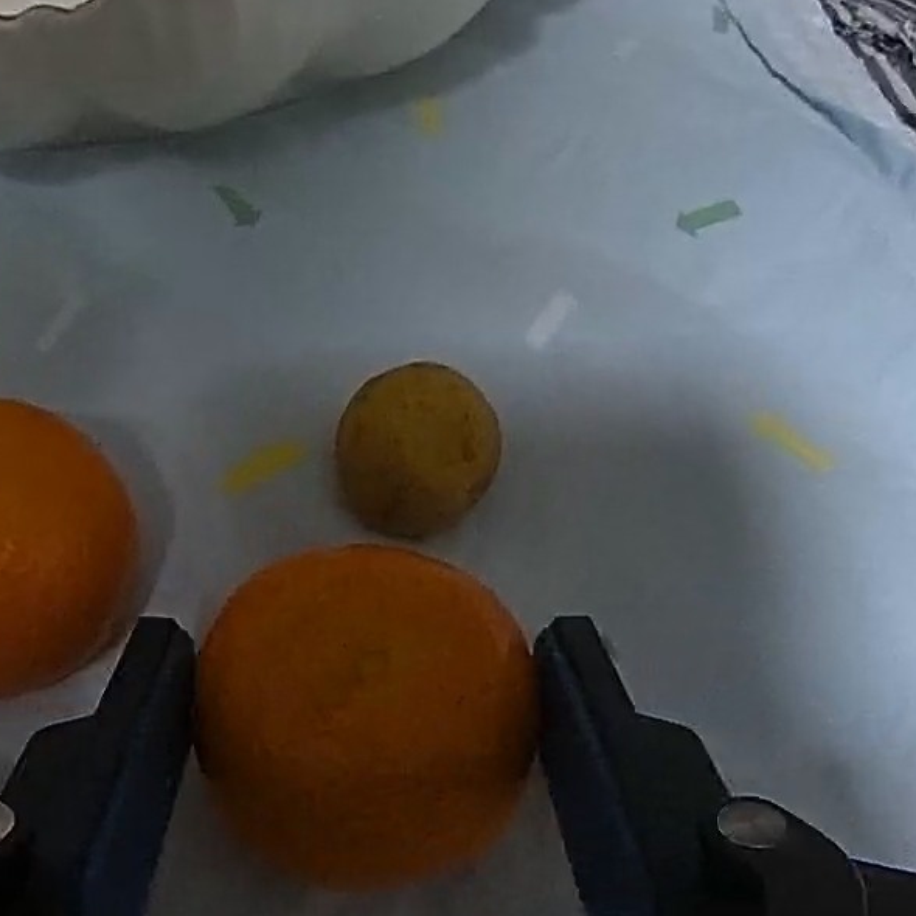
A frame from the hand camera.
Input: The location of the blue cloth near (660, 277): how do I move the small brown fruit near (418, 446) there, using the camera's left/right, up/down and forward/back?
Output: 5.0 centimeters to the right, 3.0 centimeters up and 3.9 centimeters forward
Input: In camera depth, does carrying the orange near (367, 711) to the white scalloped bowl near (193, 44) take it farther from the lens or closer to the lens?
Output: farther
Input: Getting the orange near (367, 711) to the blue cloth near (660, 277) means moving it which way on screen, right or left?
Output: right
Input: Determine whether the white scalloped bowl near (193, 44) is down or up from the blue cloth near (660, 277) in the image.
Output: up
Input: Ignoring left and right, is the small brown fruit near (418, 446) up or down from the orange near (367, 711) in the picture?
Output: up
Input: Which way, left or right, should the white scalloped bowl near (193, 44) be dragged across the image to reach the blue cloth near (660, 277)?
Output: right
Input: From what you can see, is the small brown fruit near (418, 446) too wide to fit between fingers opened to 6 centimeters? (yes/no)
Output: no
